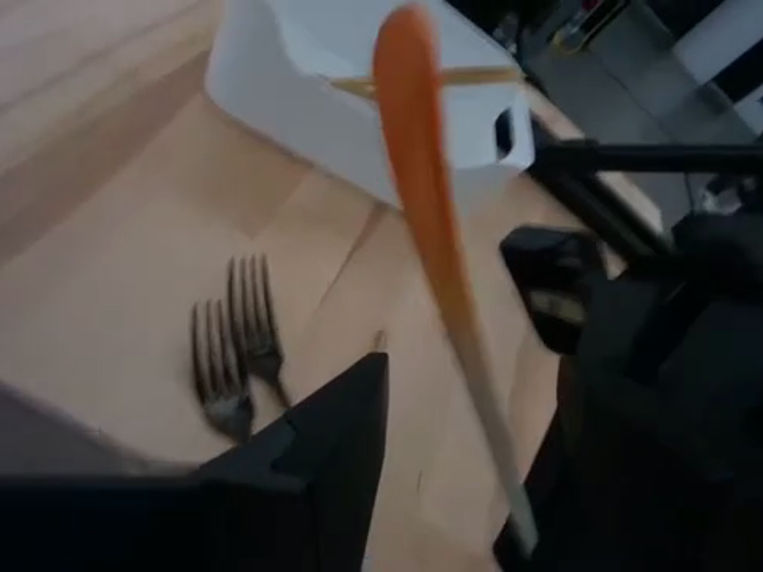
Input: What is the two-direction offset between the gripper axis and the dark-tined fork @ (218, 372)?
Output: left by 0.100 m / down by 0.050 m
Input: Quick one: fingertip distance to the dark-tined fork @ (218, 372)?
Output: 0.147 m
